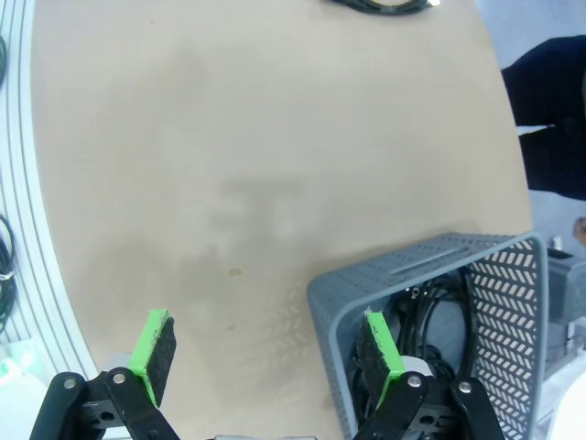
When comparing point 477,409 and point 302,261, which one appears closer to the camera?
point 477,409

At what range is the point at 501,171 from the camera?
37.6cm

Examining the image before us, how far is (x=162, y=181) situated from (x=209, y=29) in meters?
0.173

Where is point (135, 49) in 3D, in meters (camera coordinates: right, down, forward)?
(-0.174, -0.194, 0.299)

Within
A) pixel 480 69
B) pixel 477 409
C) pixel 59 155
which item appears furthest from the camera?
pixel 480 69

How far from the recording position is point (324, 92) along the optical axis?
33.4 centimetres

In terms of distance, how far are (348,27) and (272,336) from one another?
1.170 ft

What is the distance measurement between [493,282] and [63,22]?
0.603 m

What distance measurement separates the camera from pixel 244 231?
0.330 meters

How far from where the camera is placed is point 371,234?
35.1 cm

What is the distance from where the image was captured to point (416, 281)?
0.230 meters

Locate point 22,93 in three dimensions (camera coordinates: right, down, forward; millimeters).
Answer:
(-329, -160, 278)

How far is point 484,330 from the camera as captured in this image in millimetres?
360

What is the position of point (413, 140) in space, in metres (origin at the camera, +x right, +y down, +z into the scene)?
(0.134, -0.097, 0.353)

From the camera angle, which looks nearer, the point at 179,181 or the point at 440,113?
the point at 179,181

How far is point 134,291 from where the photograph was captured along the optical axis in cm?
31.5

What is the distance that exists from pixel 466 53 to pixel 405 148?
17.7 cm

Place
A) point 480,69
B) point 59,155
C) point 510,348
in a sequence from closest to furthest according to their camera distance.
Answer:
point 59,155 → point 510,348 → point 480,69

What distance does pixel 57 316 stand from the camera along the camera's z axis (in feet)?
1.172

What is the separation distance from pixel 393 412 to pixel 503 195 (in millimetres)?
401

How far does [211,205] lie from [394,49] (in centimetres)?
27.6

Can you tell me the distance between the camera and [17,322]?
0.379 metres

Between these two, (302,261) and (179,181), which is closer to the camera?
(179,181)
